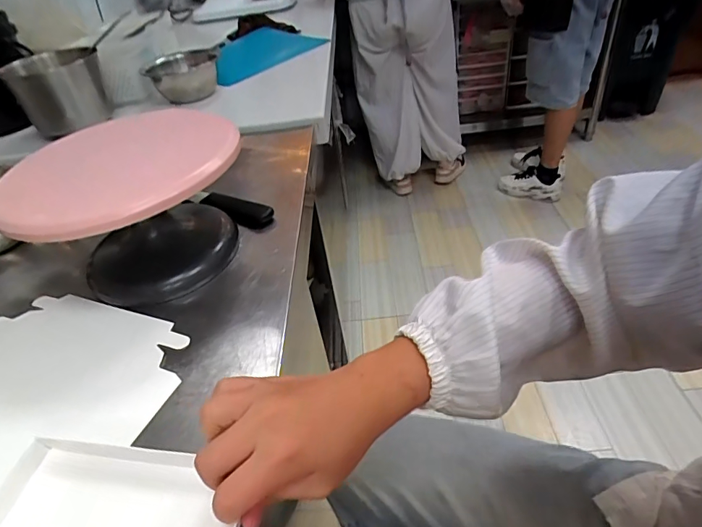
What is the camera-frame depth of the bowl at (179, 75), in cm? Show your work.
Opposite edges: (140, 71), (216, 60)
True size across the line of sight ≈ 19.5 cm
Size in the image = √((216 − 140)² + (71 − 60)²) = 77 px
Focal length ≈ 440 px
Depth = focal length × true size / size in the image = 440 × 19.5 / 77 = 111.4 cm
